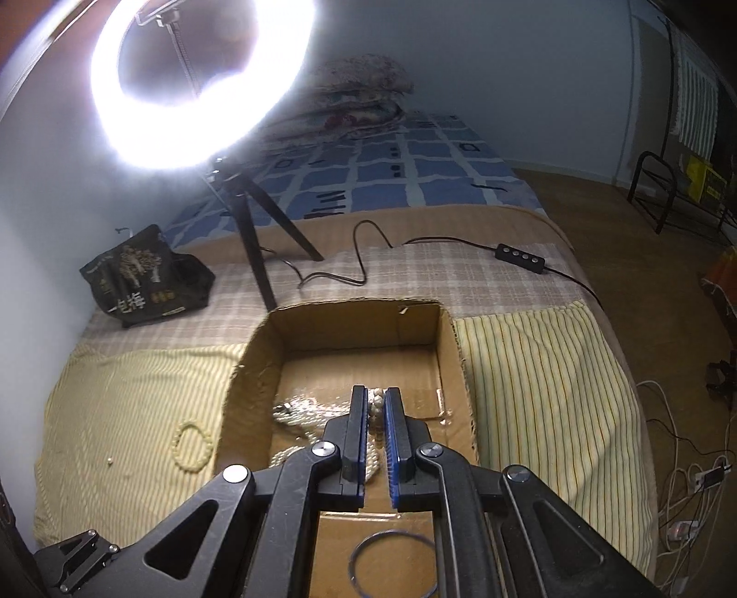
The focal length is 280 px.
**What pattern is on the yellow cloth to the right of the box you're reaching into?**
It has thin dark stripes.

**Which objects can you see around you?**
Cardboard box, ring light, tripod, beaded loop, black bag, striped cloths, cables

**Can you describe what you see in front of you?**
My gripper is over an open cardboard box holding beaded items, set on cloth-covered bedding, with a lit ring light on a tripod behind it.

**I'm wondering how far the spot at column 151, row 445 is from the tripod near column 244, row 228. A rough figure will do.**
29 centimeters

